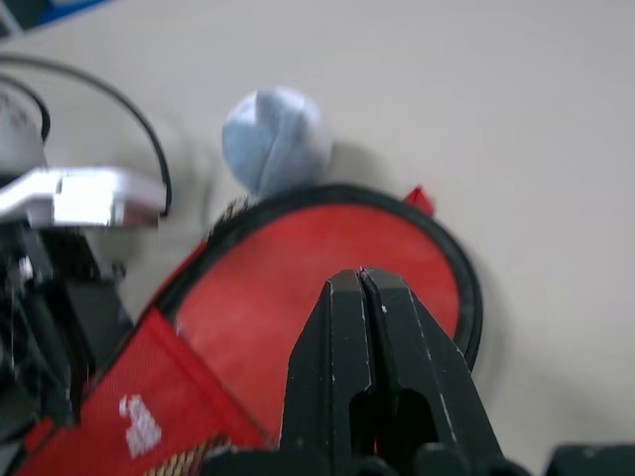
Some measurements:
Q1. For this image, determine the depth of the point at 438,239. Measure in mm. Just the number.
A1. 229

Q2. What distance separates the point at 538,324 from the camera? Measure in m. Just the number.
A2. 0.202

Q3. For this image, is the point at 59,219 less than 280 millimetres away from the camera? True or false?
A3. true

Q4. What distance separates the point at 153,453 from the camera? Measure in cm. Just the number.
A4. 17.3

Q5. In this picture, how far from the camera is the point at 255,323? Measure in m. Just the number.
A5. 0.213

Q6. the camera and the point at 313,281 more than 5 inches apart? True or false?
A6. true

